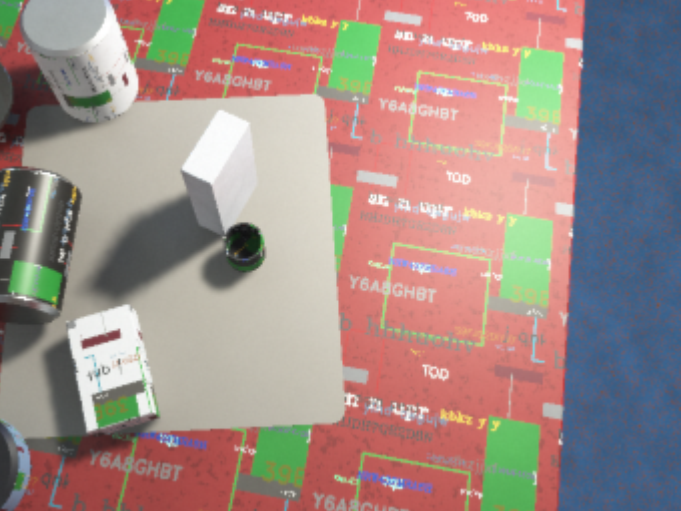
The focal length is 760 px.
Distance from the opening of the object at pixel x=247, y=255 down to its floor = 1.0 inches
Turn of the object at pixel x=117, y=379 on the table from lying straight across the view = 72°
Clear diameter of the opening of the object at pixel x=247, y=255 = 1.2 inches
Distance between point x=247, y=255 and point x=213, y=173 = 4.3 inches
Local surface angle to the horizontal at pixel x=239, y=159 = 89°
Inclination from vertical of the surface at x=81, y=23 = 90°
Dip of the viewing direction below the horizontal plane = 70°
